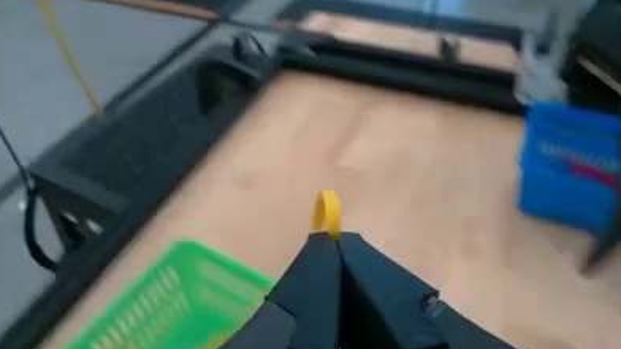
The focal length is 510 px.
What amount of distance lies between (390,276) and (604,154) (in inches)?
19.67

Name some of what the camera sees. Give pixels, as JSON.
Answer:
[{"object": "yellow rubber band", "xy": [323, 213]}, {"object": "blue basket", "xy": [585, 180]}]

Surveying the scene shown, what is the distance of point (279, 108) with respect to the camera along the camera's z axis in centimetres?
59.3

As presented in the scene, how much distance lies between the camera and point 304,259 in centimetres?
9.2

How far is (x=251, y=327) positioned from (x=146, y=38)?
2.891 meters

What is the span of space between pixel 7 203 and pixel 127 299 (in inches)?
66.51

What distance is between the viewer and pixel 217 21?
289.6cm

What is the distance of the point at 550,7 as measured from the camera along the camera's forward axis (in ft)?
9.843

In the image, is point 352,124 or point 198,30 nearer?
point 352,124

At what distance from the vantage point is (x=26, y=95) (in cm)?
227.9

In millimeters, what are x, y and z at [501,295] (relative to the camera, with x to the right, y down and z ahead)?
(146, 93, 400)

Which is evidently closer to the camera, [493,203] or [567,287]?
[567,287]

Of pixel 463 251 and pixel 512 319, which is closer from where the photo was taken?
pixel 512 319

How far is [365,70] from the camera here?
2.080 feet

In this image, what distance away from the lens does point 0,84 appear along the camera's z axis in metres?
2.350

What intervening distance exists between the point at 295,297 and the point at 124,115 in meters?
1.089

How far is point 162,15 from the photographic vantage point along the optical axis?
2955 millimetres

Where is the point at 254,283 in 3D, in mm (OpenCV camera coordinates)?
(-38, 72, 338)
